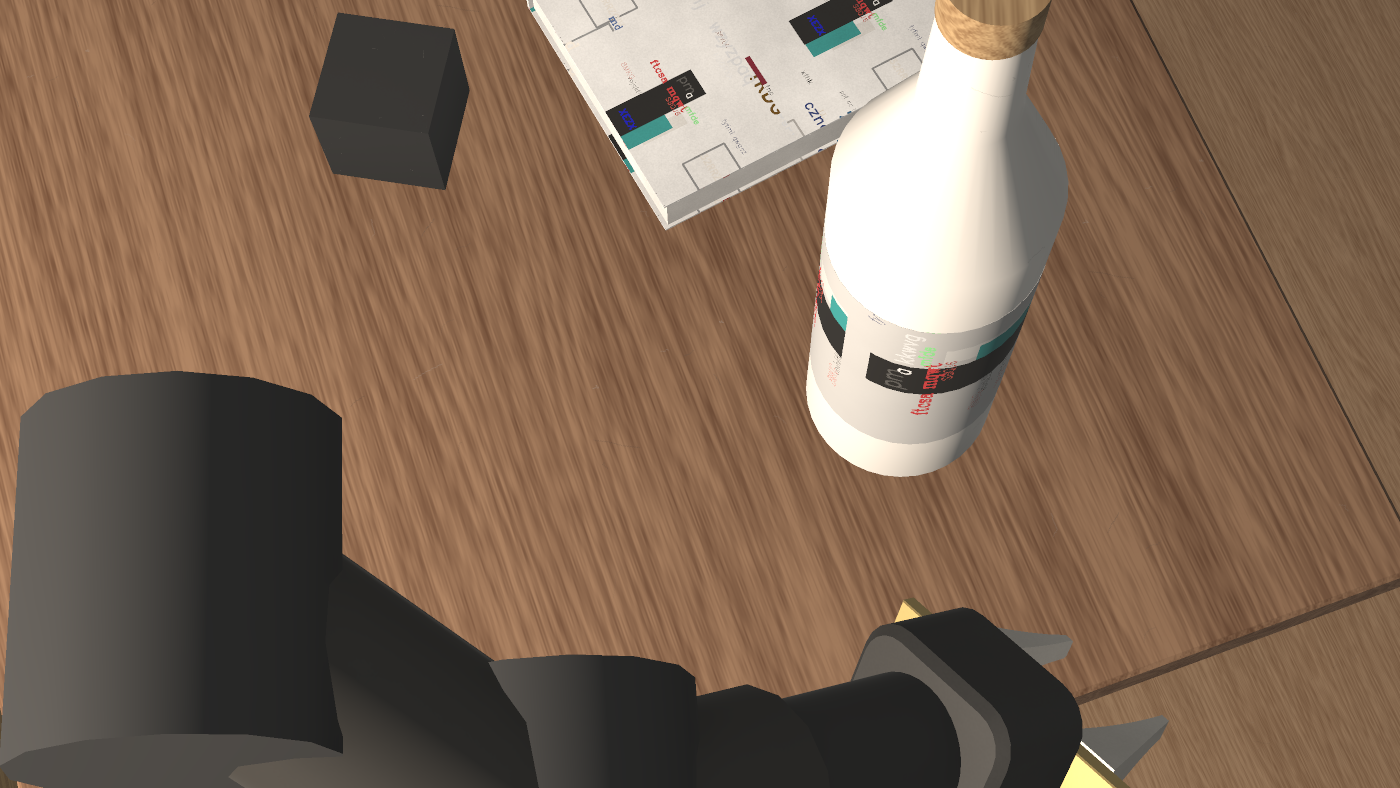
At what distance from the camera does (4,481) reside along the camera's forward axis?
29.84 inches

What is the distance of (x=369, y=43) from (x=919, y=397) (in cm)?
28.1

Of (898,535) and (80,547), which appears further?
(898,535)

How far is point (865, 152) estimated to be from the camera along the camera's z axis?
1.879ft

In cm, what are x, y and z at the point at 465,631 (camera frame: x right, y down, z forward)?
(-9.3, 9.4, 73.3)

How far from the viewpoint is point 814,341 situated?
2.310ft

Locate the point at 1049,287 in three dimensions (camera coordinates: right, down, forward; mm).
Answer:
(147, -45, 783)

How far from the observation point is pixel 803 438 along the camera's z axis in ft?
2.495

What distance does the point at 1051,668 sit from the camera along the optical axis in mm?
725

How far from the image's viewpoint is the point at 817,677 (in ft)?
2.379

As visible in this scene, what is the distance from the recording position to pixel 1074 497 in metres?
0.750

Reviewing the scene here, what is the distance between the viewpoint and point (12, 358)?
2.550 feet

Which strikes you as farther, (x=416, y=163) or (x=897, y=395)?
(x=416, y=163)

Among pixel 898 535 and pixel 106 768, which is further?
pixel 898 535

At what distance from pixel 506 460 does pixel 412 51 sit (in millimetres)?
174

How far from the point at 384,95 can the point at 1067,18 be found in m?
0.304

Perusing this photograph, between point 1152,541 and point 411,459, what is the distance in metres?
0.301
